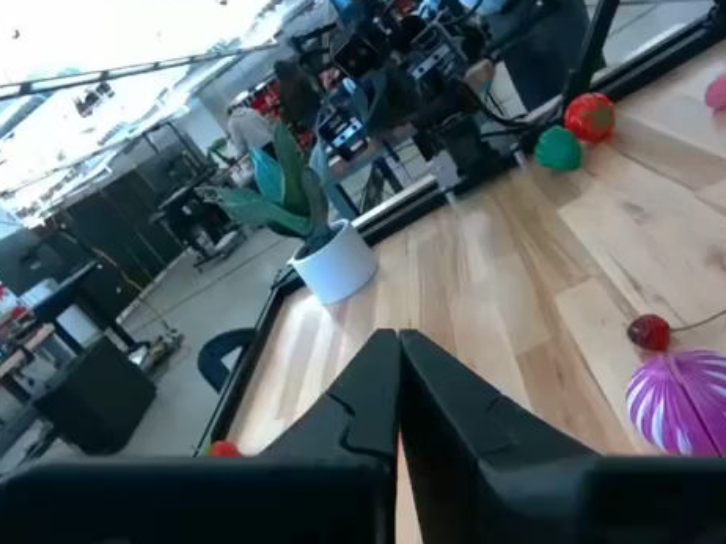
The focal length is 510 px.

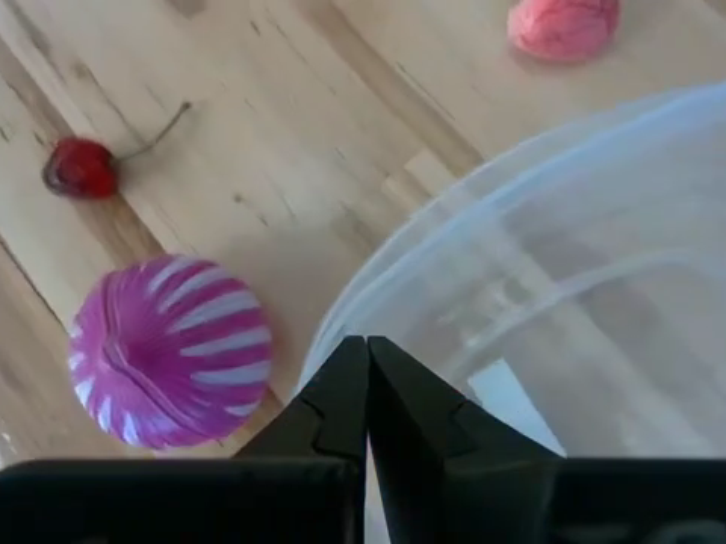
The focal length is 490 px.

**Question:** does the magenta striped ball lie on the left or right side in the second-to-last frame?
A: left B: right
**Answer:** B: right

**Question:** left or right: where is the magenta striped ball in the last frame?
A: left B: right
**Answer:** A: left

